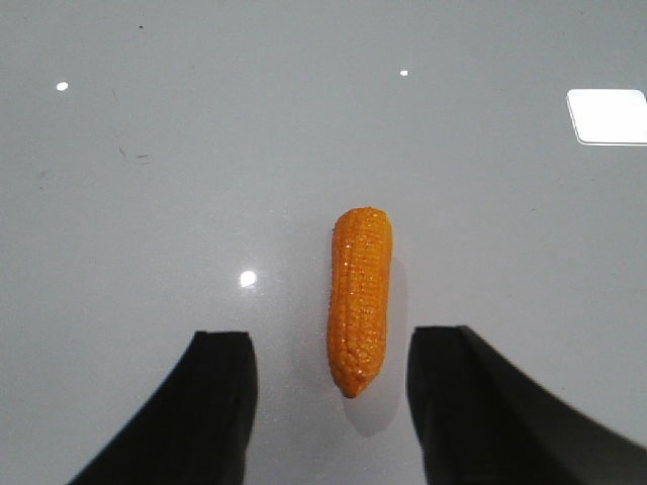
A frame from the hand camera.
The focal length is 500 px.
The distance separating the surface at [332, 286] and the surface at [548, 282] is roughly 6.4 inches.
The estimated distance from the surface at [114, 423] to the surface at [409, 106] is 14.6 inches.
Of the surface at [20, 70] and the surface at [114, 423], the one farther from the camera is the surface at [20, 70].
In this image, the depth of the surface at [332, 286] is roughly 13.4 inches.
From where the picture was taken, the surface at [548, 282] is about 14.5 inches away.
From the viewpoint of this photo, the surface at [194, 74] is 21.2 inches away.
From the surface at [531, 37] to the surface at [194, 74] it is 14.4 inches.
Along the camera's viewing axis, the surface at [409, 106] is 19.3 inches out.
